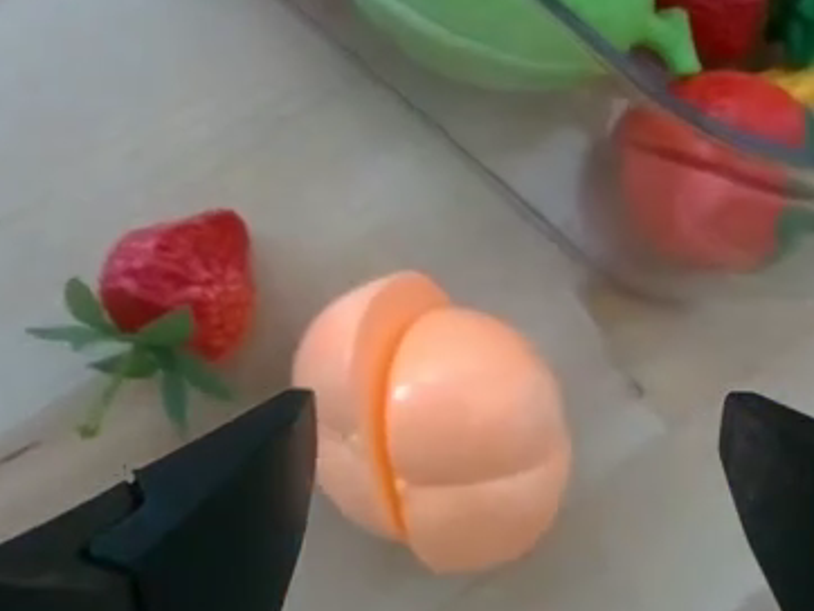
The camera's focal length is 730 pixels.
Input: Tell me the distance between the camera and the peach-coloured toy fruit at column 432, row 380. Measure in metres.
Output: The distance from the camera to the peach-coloured toy fruit at column 432, row 380 is 0.137 meters.
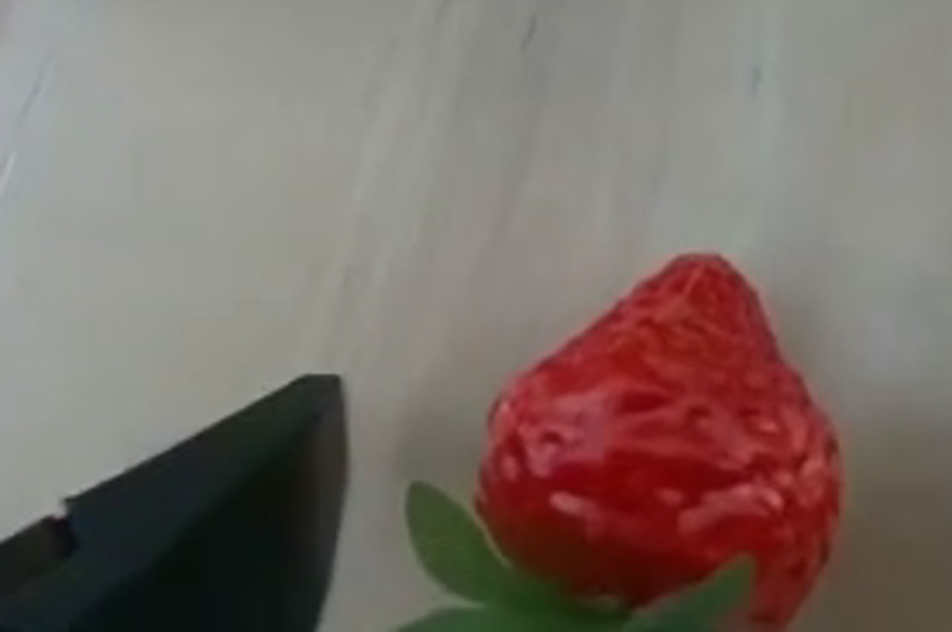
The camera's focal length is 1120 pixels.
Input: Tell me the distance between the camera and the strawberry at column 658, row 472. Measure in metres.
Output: The distance from the camera to the strawberry at column 658, row 472 is 0.087 meters.
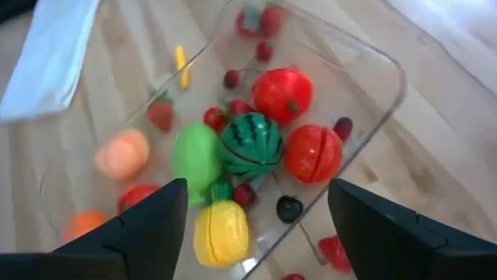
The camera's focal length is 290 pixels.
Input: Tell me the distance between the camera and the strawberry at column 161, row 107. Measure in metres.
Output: The distance from the camera to the strawberry at column 161, row 107 is 0.327 meters.
